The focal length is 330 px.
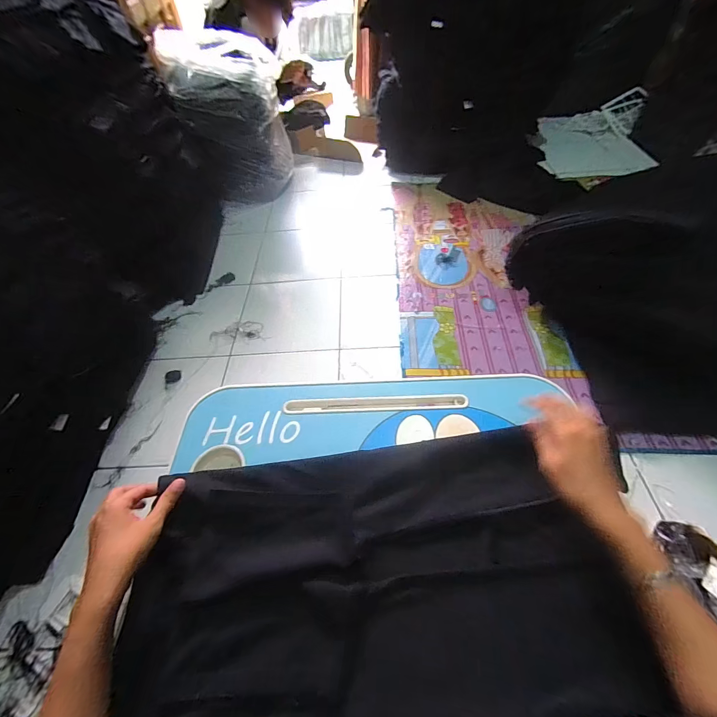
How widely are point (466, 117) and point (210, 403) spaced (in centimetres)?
143.3

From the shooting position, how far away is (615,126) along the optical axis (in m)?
1.618

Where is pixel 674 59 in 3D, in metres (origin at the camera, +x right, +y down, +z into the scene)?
(1.253, -1.186, 1.317)

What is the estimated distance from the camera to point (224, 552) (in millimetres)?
387

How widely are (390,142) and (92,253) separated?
50.36 inches

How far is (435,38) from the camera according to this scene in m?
1.136

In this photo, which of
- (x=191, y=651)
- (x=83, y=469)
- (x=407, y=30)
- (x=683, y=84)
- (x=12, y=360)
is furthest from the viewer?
(x=683, y=84)

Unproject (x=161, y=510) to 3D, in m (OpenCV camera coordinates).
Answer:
(-0.226, 0.174, 0.383)

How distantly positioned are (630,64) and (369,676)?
2.493 metres

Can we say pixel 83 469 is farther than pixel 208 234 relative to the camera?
No

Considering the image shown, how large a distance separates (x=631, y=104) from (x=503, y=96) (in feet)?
2.641

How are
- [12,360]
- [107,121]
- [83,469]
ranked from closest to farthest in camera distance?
[12,360]
[83,469]
[107,121]

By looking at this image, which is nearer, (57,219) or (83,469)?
(57,219)

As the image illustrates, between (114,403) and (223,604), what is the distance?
61.6cm

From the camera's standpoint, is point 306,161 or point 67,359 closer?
point 67,359

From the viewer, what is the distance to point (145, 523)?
14.21 inches

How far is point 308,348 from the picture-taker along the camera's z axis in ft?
3.019

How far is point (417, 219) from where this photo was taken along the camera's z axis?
1269 mm

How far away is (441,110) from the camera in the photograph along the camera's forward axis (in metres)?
1.280

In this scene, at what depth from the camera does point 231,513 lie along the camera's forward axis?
1.342 ft

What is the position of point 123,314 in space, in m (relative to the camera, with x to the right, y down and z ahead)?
(-0.550, -0.104, 0.781)

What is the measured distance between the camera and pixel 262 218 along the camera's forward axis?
136.2cm

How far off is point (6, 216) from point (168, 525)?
580 millimetres
